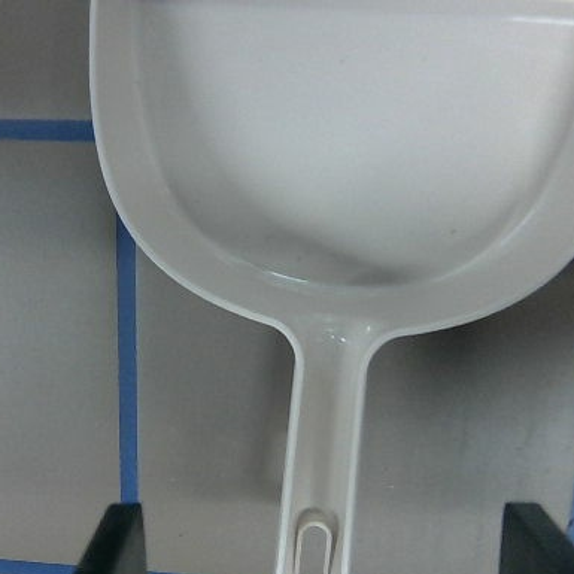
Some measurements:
1. Along the approach axis, how far is the dustpan handle ahead of the jaws (cm)? No need to be exact.
Approx. 12 cm.
